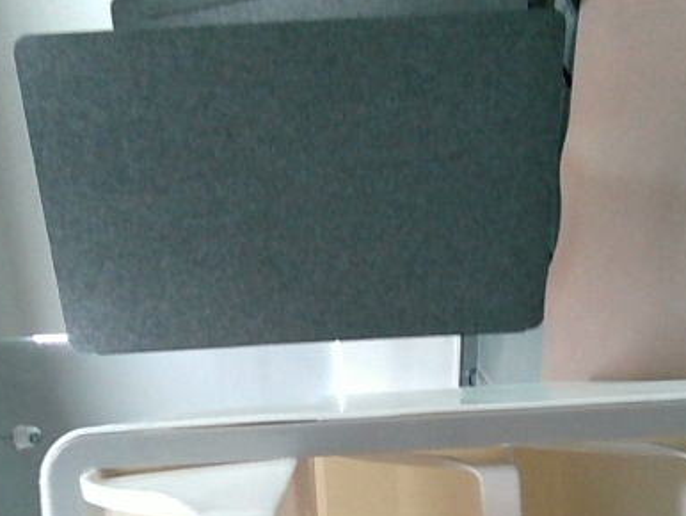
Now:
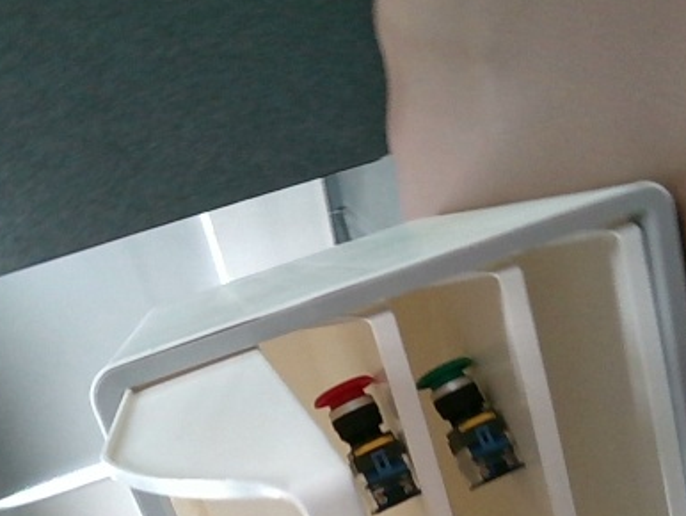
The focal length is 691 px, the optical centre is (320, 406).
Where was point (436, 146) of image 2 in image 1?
[603, 302]
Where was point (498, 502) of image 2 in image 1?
out of view
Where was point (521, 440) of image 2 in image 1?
out of view
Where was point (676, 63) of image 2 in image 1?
out of view
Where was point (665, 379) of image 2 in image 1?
out of view
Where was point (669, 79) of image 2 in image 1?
out of view
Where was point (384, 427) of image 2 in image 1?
out of view
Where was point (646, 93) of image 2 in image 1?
out of view
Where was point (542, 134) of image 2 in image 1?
out of view
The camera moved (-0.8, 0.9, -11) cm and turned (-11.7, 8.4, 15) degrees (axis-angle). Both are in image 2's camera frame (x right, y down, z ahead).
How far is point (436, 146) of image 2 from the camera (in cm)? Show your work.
In image 1: (603, 302)
Lens distortion: small
With the camera's turn undone = (603, 302) rotated by (11.7, -8.4, -15) degrees = (450, 101)
Parallax in y = 101 - 146 = -45 px
Pixels from centre = 101 - 406 = -305 px
Depth = (focal length * move down - pixels from centre * move ahead) / parallax = (691 * 0.9 - (-305) * (-11)) / (-45) = (621.9 - 3355) / (-45) = -2733.1 / (-45) = 60.7 cm
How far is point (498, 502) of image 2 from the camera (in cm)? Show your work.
In image 1: out of view, so can't triangulate
Depth ~ 44.3 cm
